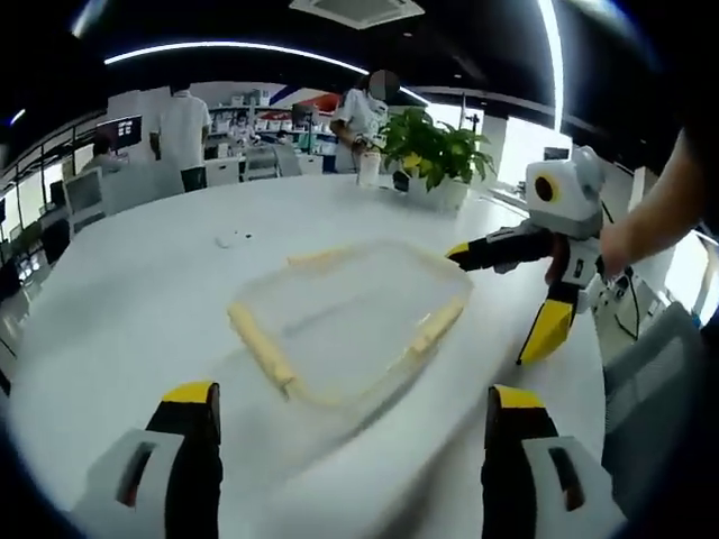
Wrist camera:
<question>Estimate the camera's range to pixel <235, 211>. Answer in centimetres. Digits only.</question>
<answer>50.4</answer>
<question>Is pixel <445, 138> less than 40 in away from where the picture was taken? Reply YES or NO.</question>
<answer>YES</answer>
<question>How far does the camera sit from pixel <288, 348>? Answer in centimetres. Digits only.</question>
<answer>19.7</answer>
